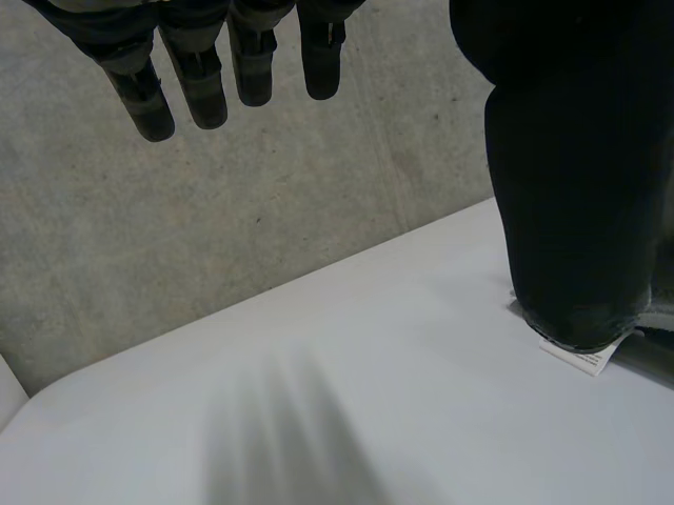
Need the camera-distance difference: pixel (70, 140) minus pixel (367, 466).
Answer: 28.2 centimetres
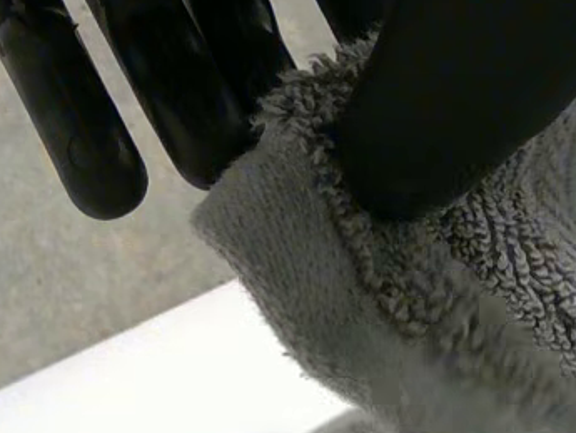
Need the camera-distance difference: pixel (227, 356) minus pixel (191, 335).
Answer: -6.6 centimetres
